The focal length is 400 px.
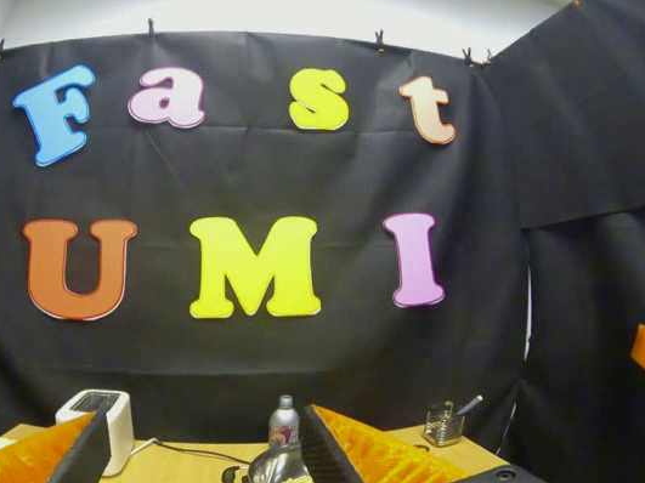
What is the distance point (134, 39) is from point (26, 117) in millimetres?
458

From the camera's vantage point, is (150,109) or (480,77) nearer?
(150,109)

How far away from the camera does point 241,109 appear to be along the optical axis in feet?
3.49

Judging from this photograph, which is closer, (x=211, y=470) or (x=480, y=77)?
(x=211, y=470)

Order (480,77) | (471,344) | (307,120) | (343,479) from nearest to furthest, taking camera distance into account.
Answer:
(343,479), (471,344), (307,120), (480,77)

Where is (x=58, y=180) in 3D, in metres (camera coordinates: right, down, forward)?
(-0.694, -0.197, 0.856)

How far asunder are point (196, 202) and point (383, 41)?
3.403 feet

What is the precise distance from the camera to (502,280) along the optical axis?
41.34 inches

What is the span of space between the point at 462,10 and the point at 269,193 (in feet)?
5.11

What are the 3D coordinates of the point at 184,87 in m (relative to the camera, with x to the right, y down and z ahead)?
(-0.383, -0.525, 1.017)

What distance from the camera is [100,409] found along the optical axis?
0.59 meters

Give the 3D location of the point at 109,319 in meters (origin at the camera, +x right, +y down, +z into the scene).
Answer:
(-0.519, 0.226, 0.841)

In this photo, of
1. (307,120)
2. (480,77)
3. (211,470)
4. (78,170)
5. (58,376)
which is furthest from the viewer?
(480,77)

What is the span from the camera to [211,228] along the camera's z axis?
0.97 metres

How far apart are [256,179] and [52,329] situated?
2.343 ft

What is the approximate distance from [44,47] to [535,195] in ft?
5.50

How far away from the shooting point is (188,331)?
0.90 metres

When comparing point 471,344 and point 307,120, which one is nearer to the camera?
point 471,344

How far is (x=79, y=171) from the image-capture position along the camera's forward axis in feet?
2.89

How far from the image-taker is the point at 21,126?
2.731 feet

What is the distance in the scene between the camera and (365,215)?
1095 millimetres

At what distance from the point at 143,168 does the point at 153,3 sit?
0.95 metres

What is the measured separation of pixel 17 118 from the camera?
2.726 feet
